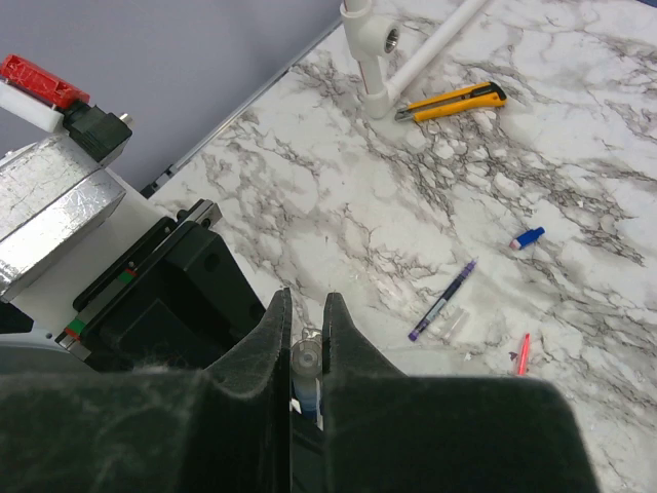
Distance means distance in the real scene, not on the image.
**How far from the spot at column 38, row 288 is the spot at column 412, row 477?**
14.5cm

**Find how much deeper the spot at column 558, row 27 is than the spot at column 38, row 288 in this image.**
43.1cm

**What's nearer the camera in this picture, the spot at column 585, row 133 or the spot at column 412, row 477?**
the spot at column 412, row 477

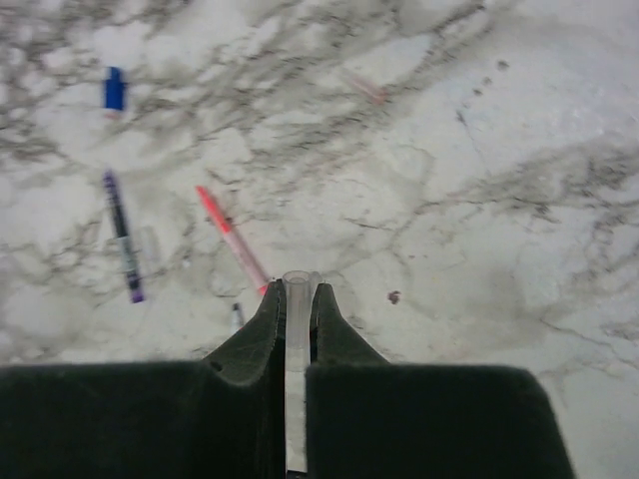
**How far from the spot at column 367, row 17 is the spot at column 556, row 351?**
23.7cm

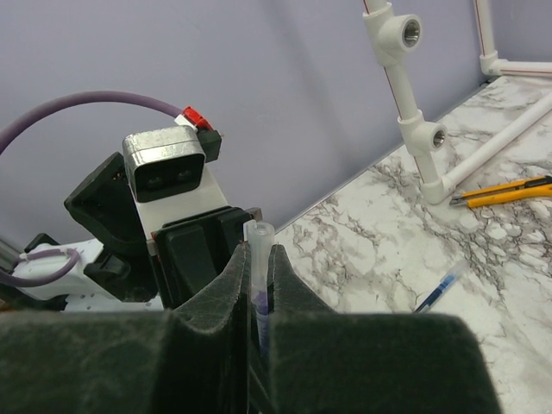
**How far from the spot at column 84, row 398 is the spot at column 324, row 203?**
68.7cm

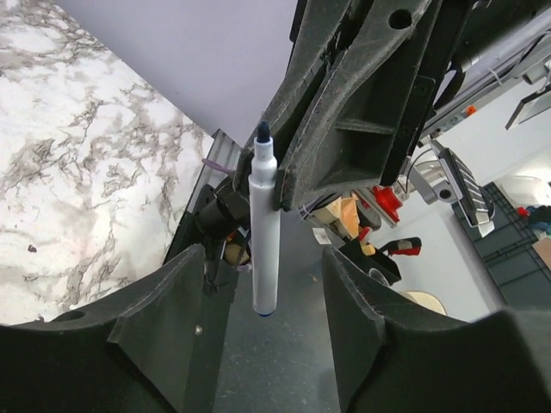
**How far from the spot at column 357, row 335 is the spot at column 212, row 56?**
71.9cm

